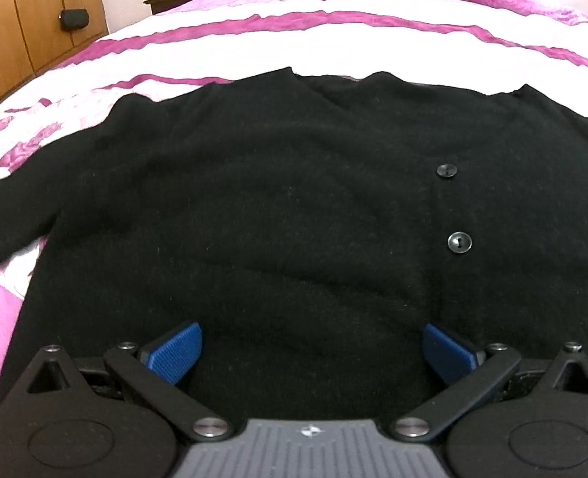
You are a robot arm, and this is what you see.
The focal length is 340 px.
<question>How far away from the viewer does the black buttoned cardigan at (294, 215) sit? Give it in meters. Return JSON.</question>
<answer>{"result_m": 0.165}</answer>
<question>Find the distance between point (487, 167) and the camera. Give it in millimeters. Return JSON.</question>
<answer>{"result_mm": 186}</answer>
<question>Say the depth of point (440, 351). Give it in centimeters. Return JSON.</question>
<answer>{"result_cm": 10.3}</answer>
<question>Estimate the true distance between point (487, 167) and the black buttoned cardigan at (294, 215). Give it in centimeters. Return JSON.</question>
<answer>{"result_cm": 12.7}</answer>
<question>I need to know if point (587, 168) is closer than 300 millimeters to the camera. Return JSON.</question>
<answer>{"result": true}</answer>
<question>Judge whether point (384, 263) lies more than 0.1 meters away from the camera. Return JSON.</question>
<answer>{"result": true}</answer>
